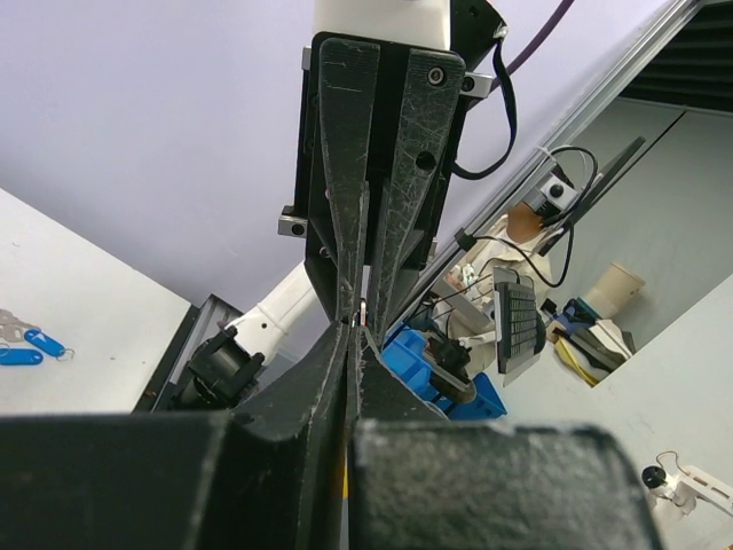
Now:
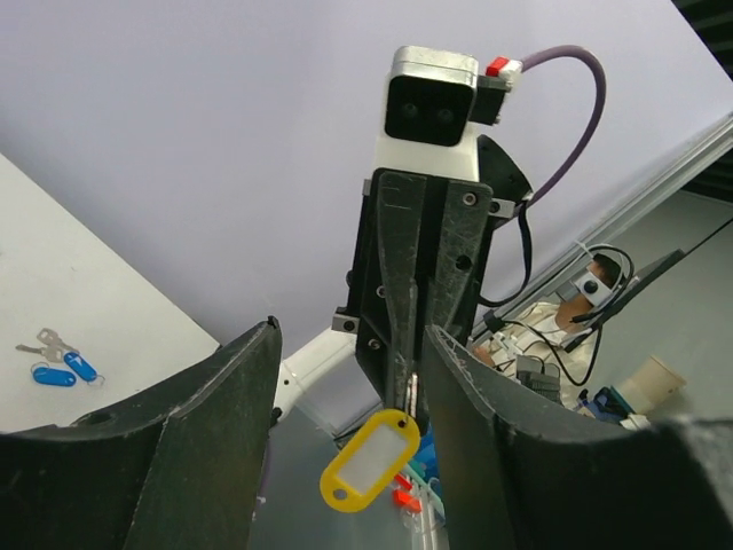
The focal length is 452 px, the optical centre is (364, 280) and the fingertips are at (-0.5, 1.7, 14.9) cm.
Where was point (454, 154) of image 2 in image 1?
[418, 10]
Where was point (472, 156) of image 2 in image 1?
[443, 13]
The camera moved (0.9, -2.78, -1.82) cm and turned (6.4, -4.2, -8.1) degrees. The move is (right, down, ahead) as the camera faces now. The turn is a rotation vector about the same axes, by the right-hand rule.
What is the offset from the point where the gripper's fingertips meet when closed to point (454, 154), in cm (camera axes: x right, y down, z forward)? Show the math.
In image 1: (418, 10)
Lens distortion: small
With the camera's turn undone = (418, 10) rotated by (-6.4, 4.2, 8.1) degrees = (481, 83)
Disparity in y = 83 - 154 = -71 px
Pixels from centre = 83 - 280 = -197 px
Depth = (focal length * move down - pixels from centre * move ahead) / disparity = (452 * (-2.78) - (-197) * (-1.82)) / (-71) = (-1256.56 - 358.54) / (-71) = -1615.1 / (-71) = 22.7 cm
Right of the camera = (x - centre x) * depth / focal length = (454 - 364) * 22.7 / 452 = 4.5 cm
Down from the camera = (y - centre y) * depth / focal length = (154 - 280) * 22.7 / 452 = -6.3 cm
From the fingertips = (right, down, depth) - fingertips = (4.5, -6.3, 22.7) - (-0.5, 1.7, 14.9) = (5.0, -8.0, 7.8) cm
Would closing now pinch that exact spot? no
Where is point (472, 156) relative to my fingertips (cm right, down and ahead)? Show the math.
In image 1: (443, 13)
Lens distortion: small
With the camera's turn undone = (443, 13) rotated by (-6.4, 4.2, 8.1) degrees = (504, 88)
Disparity in y = 88 - 156 = -68 px
Pixels from centre = 88 - 280 = -192 px
Depth = (focal length * move down - pixels from centre * move ahead) / disparity = (452 * (-2.78) - (-192) * (-1.82)) / (-68) = (-1256.56 - 349.44) / (-68) = -1606 / (-68) = 23.6 cm
Right of the camera = (x - centre x) * depth / focal length = (472 - 364) * 23.6 / 452 = 5.6 cm
Down from the camera = (y - centre y) * depth / focal length = (156 - 280) * 23.6 / 452 = -6.5 cm
From the fingertips = (right, down, depth) - fingertips = (5.6, -6.5, 23.6) - (-0.5, 1.7, 14.9) = (6.1, -8.2, 8.7) cm
Would closing now pinch that exact spot? no
